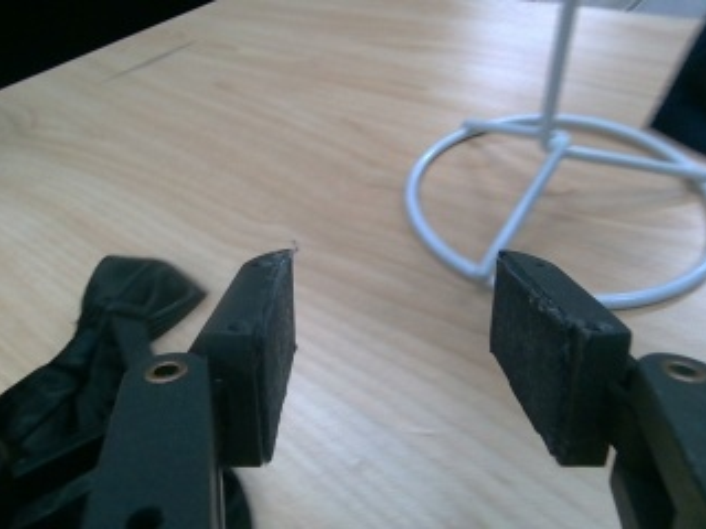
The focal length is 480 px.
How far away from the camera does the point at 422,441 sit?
0.479 feet

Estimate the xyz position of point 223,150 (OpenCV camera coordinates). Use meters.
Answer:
(-0.074, -0.066, 0.276)

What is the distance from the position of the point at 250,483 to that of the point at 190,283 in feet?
0.28

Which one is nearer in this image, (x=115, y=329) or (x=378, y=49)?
(x=115, y=329)

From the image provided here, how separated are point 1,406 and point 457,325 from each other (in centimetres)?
15.2

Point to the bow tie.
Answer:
(126,298)

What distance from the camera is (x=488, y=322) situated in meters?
0.17

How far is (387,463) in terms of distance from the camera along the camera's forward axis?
142mm

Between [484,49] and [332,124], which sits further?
[484,49]

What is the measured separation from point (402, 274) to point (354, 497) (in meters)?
0.09

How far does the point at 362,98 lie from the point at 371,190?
99 mm

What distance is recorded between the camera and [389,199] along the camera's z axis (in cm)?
22.9

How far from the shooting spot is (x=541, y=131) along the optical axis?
19.7 centimetres

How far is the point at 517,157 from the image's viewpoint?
243mm

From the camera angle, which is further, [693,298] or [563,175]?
[563,175]

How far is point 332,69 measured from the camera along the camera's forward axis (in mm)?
343

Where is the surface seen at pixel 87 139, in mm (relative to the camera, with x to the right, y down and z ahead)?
(-170, -80, 306)

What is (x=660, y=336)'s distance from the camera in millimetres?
163
